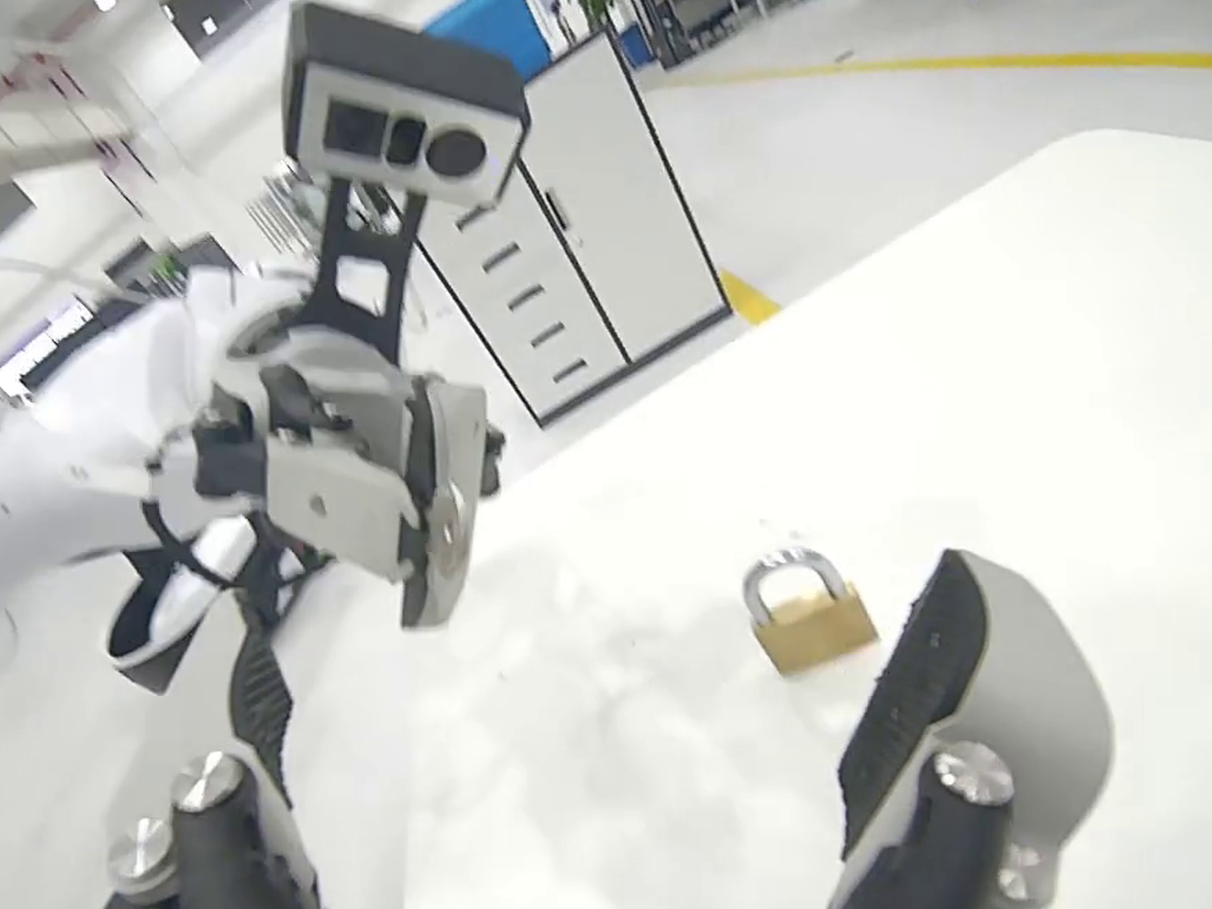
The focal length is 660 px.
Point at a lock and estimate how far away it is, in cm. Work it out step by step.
Pixel: (808, 623)
Endpoints: (752, 630), (849, 584)
Span in pixels = √((849 − 752)² + (630 − 584)²) = 107 px
Real span ≈ 4.2 cm
Depth = focal length × real span / span in pixels = 660 × 4.2 / 107 = 25.9 cm
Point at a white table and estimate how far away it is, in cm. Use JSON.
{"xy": [1102, 410], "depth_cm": 28.3}
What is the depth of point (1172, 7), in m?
2.059
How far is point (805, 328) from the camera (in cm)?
46.7
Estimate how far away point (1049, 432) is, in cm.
29.2
